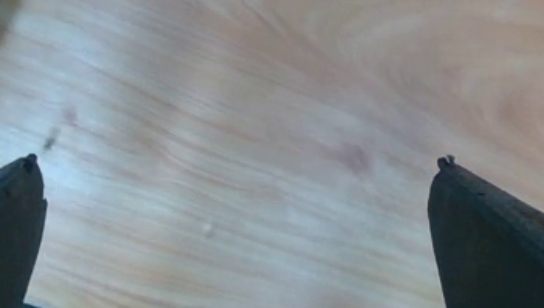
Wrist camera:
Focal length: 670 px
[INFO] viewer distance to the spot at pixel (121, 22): 29.0 centimeters
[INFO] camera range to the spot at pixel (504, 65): 32.0 centimeters
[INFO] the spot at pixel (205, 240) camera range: 31.3 centimeters
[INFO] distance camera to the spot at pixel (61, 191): 29.9 centimeters
